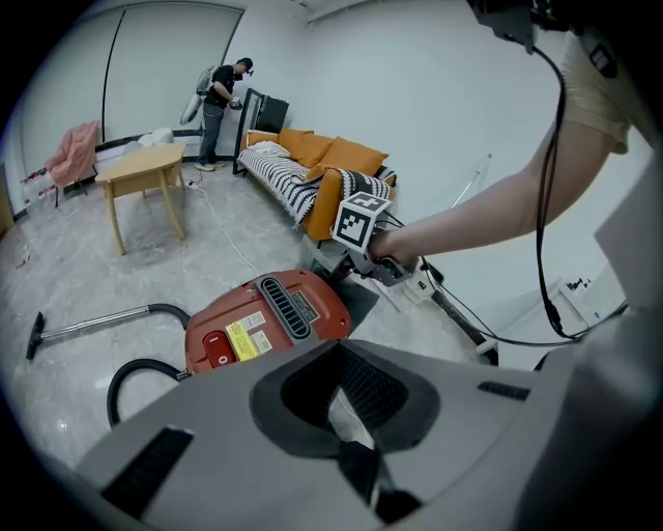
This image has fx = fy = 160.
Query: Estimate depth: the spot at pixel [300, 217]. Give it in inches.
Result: 32.7in.
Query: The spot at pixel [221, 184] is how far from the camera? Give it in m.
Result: 1.376m.
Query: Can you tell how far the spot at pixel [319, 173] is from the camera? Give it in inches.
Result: 30.2in.
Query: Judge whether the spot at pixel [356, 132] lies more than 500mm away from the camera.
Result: Yes.
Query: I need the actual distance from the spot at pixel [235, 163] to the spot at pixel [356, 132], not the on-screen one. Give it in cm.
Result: 144.4cm.
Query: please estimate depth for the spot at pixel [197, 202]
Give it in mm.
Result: 1018mm.
